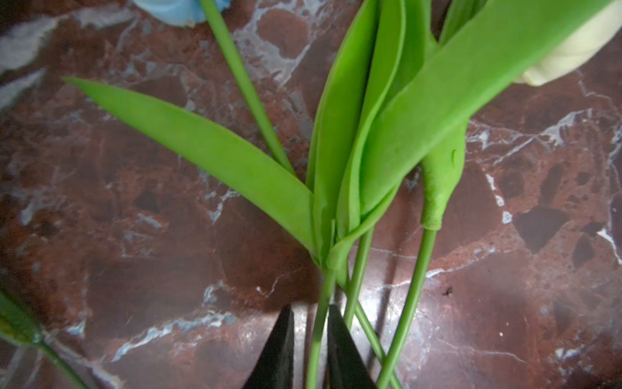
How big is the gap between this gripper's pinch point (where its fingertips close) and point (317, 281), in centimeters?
1.6

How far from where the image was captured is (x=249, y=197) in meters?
0.082

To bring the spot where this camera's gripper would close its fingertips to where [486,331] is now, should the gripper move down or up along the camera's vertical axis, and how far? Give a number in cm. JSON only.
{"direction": "down", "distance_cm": 1.9}

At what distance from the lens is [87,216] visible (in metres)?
0.088

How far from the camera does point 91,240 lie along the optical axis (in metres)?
0.089

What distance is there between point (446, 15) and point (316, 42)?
0.189ft

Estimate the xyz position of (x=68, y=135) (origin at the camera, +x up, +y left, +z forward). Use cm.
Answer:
(2.1, 9.3, 8.4)

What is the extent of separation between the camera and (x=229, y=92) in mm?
88

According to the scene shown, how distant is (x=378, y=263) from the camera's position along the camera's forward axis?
10.5 centimetres

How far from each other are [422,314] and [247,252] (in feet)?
0.306

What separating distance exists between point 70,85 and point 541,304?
241 millimetres

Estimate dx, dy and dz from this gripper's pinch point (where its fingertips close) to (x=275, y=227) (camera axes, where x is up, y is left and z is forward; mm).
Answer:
(37, 14, 3)

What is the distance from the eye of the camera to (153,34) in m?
0.082

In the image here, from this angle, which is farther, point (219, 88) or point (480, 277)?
point (480, 277)

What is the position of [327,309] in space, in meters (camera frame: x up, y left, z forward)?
(-0.048, -0.008, 0.096)

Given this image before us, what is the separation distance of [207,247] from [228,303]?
0.087ft

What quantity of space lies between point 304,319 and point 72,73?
0.132 meters

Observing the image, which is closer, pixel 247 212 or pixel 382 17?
pixel 382 17

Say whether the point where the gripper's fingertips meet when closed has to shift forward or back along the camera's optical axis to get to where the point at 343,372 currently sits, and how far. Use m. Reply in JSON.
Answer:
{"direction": "back", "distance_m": 0.034}

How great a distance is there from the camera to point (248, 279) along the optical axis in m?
0.099

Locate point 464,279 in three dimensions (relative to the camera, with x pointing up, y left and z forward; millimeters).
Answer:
(-42, -80, 112)

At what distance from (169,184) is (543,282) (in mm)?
194

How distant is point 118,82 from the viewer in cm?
8.3

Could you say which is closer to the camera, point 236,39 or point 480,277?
point 236,39

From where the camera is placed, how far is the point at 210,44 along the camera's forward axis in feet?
0.278
